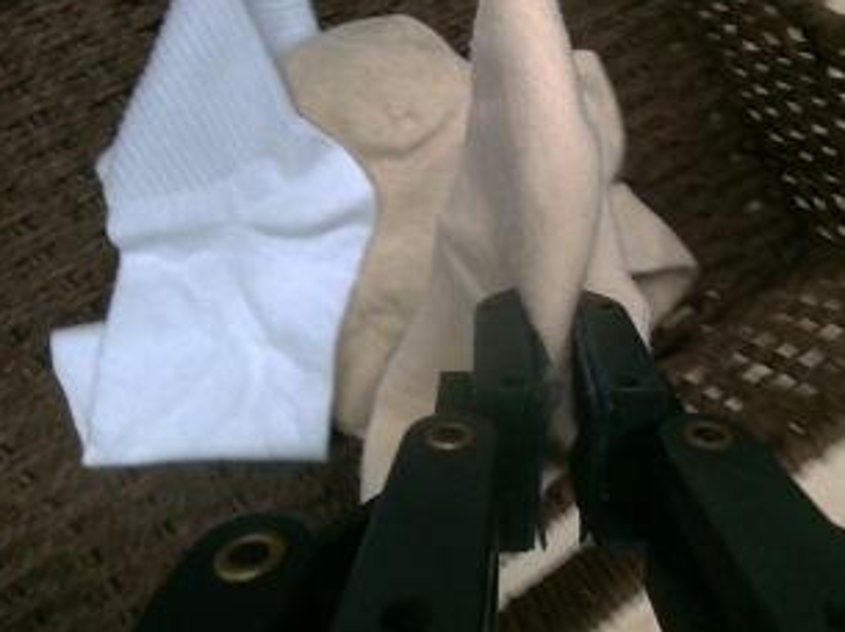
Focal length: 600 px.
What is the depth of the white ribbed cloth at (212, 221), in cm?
19.1
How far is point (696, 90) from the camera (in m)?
0.264
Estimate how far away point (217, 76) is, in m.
0.194
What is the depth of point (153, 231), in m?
0.200
